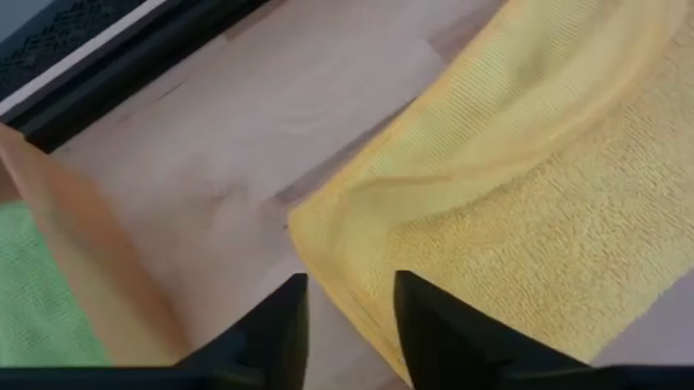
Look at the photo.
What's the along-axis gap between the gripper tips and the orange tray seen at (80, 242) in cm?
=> 4.9 cm
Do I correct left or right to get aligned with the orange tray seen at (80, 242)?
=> Left
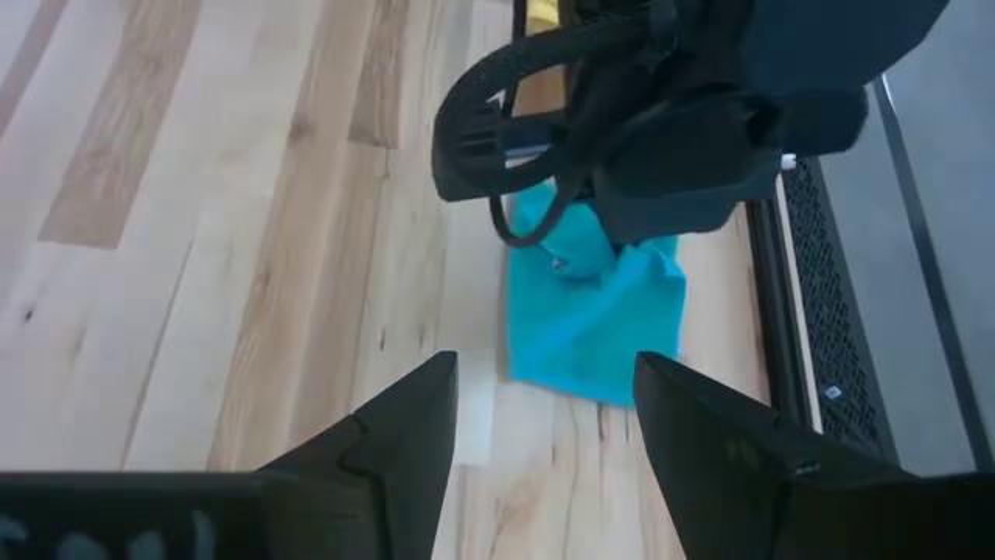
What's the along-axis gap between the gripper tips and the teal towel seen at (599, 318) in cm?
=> 25.9 cm
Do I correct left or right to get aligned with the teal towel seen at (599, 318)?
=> Right
